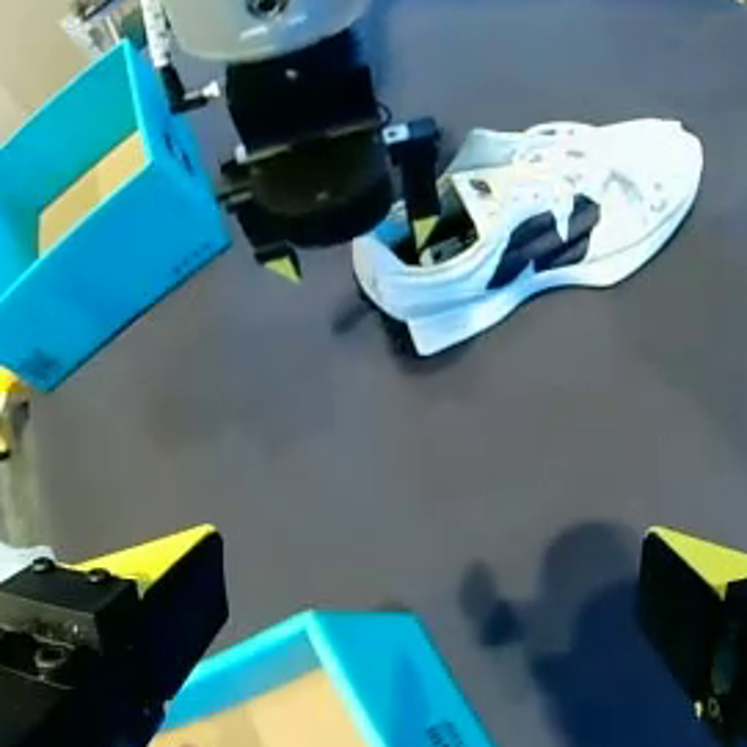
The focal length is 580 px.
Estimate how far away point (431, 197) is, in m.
0.383
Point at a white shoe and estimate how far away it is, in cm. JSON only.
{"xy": [555, 205], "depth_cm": 39.3}
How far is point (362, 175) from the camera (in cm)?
26.2
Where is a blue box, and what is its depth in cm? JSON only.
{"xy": [39, 310], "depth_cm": 50.2}
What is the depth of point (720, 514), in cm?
33.8
